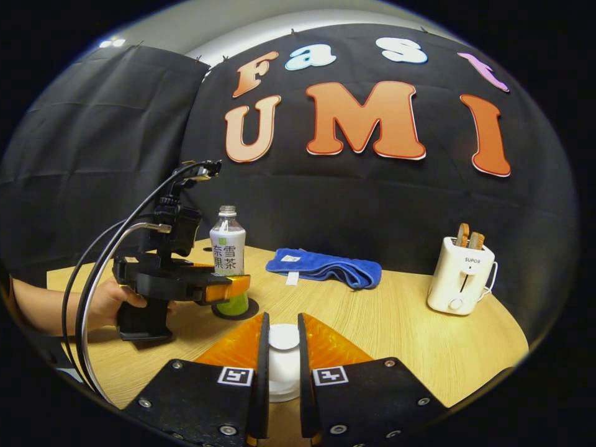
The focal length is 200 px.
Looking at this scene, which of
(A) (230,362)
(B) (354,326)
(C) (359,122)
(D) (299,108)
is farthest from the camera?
(D) (299,108)

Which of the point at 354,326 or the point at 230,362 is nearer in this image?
the point at 230,362

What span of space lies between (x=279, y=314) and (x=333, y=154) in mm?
489

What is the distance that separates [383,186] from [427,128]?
0.237 meters

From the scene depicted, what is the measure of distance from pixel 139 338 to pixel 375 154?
66.0cm

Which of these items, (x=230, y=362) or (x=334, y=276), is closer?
(x=230, y=362)

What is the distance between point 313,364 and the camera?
77 mm

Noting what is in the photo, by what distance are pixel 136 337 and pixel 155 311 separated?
0.055m

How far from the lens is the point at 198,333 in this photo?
0.248 meters

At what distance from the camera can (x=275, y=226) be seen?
0.675 metres

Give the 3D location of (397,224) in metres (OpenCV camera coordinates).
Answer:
(0.276, 0.001, 0.505)

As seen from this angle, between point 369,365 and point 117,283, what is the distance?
0.263 metres

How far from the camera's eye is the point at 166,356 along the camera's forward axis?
172mm

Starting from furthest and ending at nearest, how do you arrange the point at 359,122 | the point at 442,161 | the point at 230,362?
the point at 359,122 > the point at 442,161 > the point at 230,362

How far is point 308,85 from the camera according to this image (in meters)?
0.536

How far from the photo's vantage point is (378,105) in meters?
0.445

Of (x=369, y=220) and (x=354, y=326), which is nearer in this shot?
(x=354, y=326)

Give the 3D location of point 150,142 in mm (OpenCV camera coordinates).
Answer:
(-722, -472, 710)

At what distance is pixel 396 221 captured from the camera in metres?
0.504

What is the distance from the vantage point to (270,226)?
0.686 meters

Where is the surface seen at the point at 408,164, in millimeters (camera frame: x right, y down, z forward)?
(296, -179, 450)

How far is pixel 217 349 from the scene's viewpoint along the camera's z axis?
8.4cm

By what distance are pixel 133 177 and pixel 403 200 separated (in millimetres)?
1100
